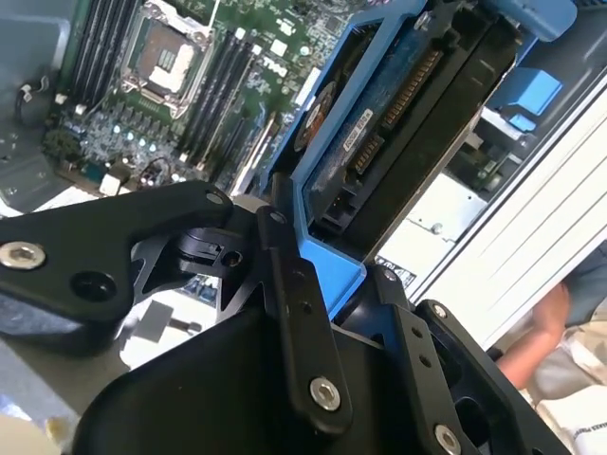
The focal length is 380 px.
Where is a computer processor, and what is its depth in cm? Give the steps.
Position in the image: (169, 51)
Opposite edges: (145, 97), (185, 17)
Size in pixels = √((185 - 145)² + (97 - 17)²) = 89 px
Actual size ≈ 9.0 cm
Distance from the camera = focal length × actual size / size in pixels = 380 × 9.0 / 89 = 38.4 cm
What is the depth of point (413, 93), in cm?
11.8
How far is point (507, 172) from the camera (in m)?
0.305
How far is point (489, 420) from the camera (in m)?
0.088
